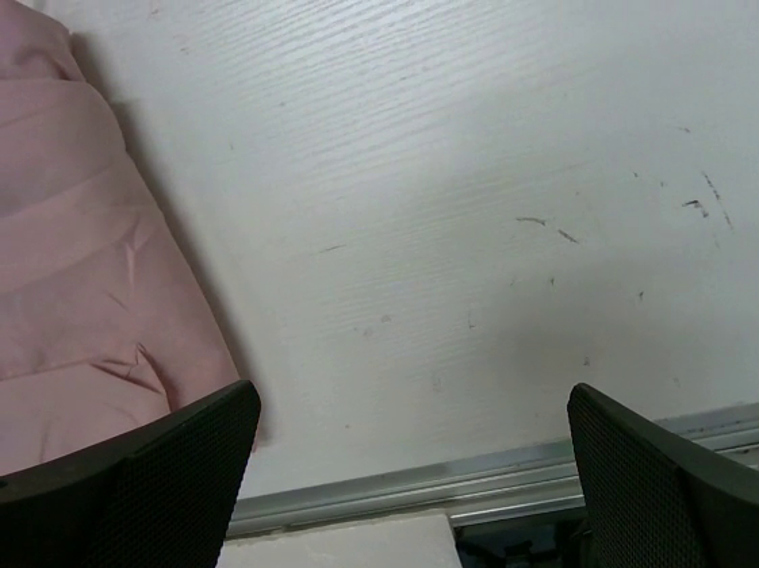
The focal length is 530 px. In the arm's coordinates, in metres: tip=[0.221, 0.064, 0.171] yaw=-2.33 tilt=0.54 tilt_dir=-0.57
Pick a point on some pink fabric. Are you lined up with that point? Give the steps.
Pink fabric: at (112, 344)
Where the gripper would land: (454, 261)
Gap right in the image ≈ -0.194 m
Gap up in the image ≈ -0.047 m
Image right, in the arm's axes = (cos(yaw), sin(yaw)) = (cos(-2.33), sin(-2.33)) = (-0.688, -0.725)
Image up, in the arm's axes = (-sin(yaw), cos(yaw)) = (0.725, -0.688)
Move = gap right × image right + gap up × image up = -0.194 × (-0.688, -0.725) + (-0.047) × (0.725, -0.688) = (0.099, 0.173) m
New position = tip + move = (0.221, 0.064) + (0.099, 0.173) = (0.320, 0.237) m
Distance to move = √(0.099² + 0.173²) = 0.199 m
Lined up (within 0.02 m)? 0.199 ≥ 0.02, so no
